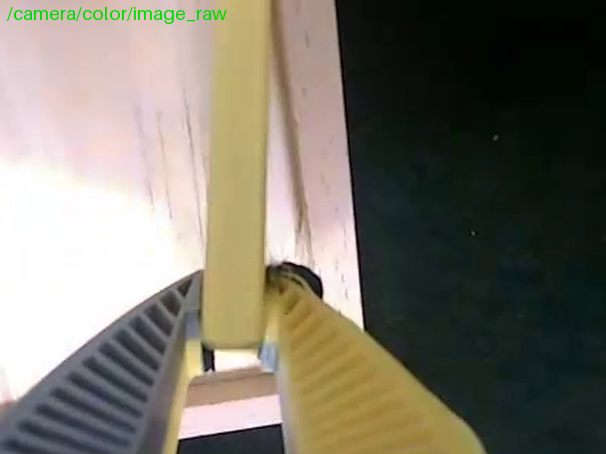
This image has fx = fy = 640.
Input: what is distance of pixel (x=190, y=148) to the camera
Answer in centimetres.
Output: 12.9 cm.
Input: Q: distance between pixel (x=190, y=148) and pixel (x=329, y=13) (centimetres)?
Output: 3.8 cm.
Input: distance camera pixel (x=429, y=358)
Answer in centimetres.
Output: 15.9 cm.
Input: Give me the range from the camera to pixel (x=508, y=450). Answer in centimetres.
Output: 17.7 cm.
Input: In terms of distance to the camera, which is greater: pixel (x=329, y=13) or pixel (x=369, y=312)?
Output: Pixel (x=369, y=312).
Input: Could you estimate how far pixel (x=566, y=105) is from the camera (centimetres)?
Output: 13.5 cm.
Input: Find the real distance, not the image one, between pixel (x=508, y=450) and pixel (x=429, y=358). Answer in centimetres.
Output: 4.0 cm.
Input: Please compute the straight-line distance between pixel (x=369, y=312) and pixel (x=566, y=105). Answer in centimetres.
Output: 6.1 cm.
